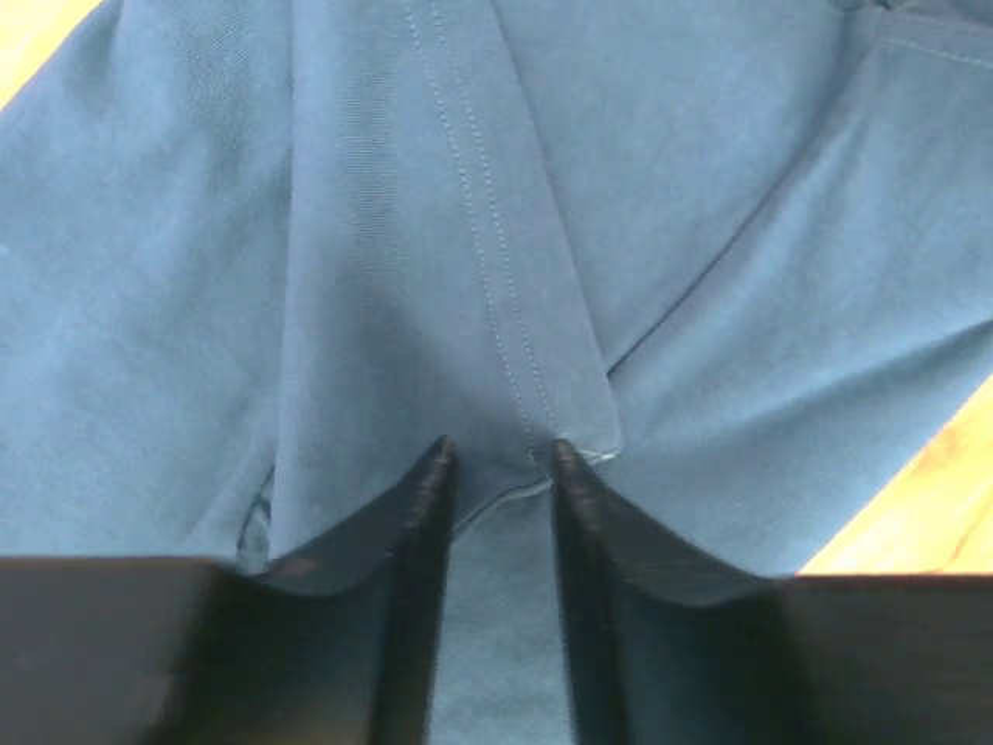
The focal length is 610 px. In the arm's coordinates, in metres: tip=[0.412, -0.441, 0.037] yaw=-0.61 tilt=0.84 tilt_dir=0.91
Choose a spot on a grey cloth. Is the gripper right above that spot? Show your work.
Grey cloth: pixel (318, 236)
Where the gripper would land: (502, 459)
Offset right in the picture ≈ -0.043 m
Offset up in the picture ≈ 0.053 m
Picture right, in the arm's axes = (cos(yaw), sin(yaw)) = (cos(-0.61), sin(-0.61)) = (0.820, -0.573)
Picture up, in the arm's axes = (-sin(yaw), cos(yaw)) = (0.573, 0.820)
Move = offset right * picture right + offset up * picture up = -0.043 * (0.820, -0.573) + 0.053 * (0.573, 0.820) = (-0.005, 0.068) m
Target = tip + move = (0.412, -0.441) + (-0.005, 0.068) = (0.407, -0.373) m
Length of the move = sqrt((-0.005)^2 + 0.068^2) = 0.068 m
Lined up (within 0.02 m)? 0.068 >= 0.02, so no
